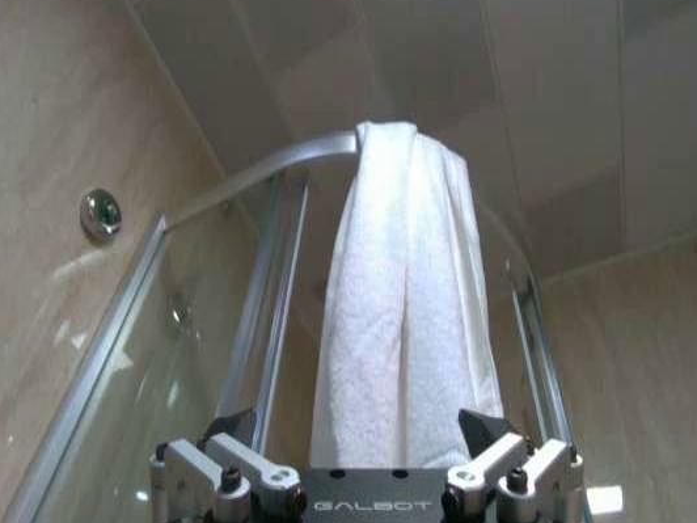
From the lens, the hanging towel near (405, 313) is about 578 mm away.
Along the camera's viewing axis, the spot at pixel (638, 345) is 1277 mm out.
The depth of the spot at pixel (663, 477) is 1063 mm.
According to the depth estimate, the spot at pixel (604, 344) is 1325 mm from the camera.
